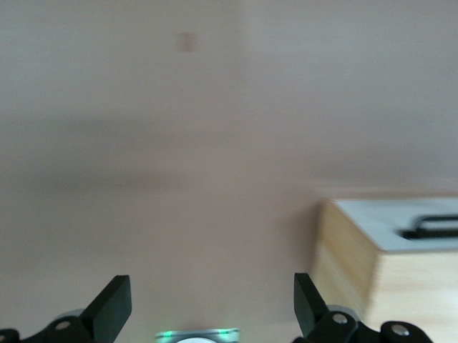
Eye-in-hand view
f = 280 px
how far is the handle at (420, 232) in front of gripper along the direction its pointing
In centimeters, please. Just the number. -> 26.3
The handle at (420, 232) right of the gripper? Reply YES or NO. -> YES.
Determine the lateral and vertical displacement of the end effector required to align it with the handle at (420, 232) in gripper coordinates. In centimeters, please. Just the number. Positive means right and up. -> 30.6, -5.2
